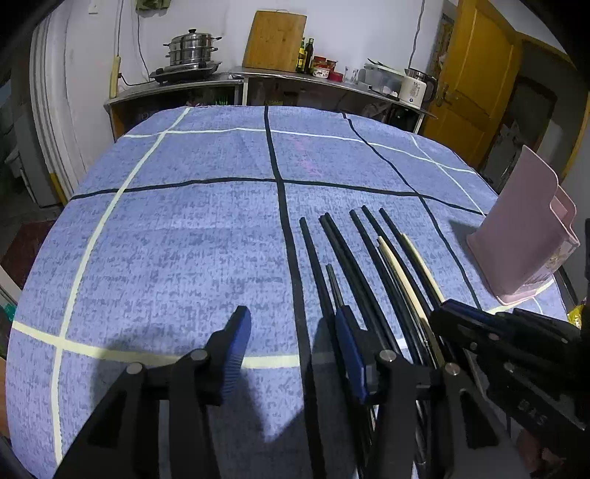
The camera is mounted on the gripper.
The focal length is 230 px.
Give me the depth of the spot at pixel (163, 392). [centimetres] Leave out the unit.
6.1
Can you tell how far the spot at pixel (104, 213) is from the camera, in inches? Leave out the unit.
6.0
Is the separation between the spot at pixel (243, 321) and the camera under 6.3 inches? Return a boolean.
True
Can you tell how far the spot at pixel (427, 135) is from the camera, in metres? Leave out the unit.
1.168
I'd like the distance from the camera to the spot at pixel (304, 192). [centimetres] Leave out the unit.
20.6
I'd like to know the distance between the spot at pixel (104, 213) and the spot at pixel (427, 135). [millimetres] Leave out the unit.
1662
